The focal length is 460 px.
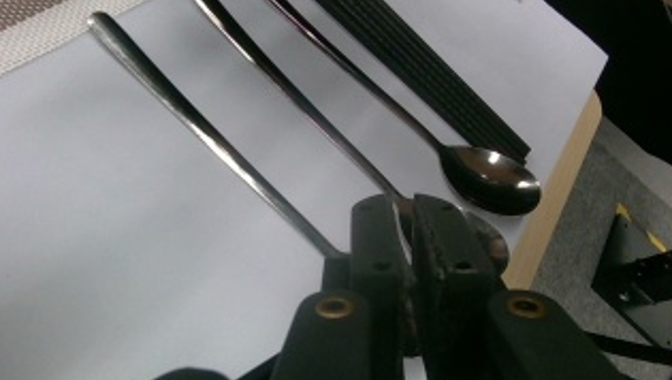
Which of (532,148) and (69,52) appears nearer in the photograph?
(69,52)

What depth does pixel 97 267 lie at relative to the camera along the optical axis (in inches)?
6.01

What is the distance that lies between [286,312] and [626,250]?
1397 mm

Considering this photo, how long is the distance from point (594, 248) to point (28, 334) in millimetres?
1389

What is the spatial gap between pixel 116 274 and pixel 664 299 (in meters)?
1.47

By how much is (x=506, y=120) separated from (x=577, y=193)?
123.1cm

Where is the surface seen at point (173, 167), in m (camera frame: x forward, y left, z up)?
(0.176, 0.060, 0.008)

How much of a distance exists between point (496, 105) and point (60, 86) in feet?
0.69

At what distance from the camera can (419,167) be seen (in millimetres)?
222

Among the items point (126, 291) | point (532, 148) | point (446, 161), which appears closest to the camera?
point (126, 291)

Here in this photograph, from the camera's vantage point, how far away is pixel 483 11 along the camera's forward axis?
29.5 centimetres

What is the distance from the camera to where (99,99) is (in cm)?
17.7

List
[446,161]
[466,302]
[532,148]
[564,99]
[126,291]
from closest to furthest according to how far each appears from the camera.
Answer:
[466,302], [126,291], [446,161], [532,148], [564,99]

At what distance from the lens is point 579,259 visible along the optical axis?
4.000 feet

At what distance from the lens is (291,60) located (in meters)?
0.22

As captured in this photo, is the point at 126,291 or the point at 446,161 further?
the point at 446,161

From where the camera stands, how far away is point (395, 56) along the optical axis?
0.24 meters

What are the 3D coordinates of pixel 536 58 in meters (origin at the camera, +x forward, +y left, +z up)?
(0.297, -0.131, 0.085)

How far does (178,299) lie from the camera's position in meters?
0.16

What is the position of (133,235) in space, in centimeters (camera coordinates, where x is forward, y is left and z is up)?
(16.1, 6.9, -1.6)

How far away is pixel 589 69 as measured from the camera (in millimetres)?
317

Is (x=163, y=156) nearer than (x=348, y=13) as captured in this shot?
Yes

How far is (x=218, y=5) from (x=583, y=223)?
1.32 metres
